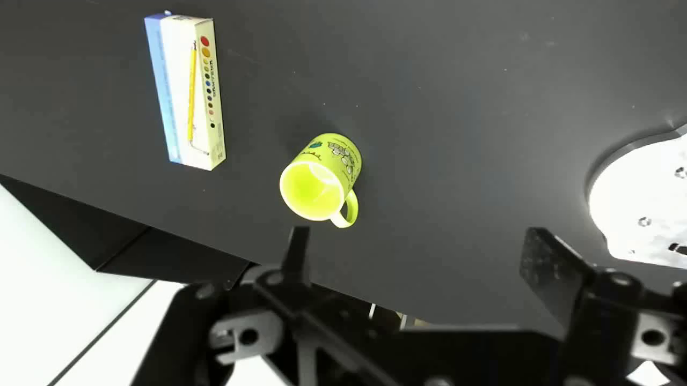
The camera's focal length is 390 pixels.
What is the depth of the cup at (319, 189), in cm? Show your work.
Physical span ≈ 12.1 cm
Edges: (317, 220), (323, 134)
Span in pixels = √((323 - 317)² + (220 - 134)²) = 86 px
Depth = focal length · physical span / span in pixels = 390 · 12.1 / 86 = 54.9 cm
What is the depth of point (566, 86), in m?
0.45
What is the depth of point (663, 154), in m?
0.43
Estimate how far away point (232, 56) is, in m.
0.54
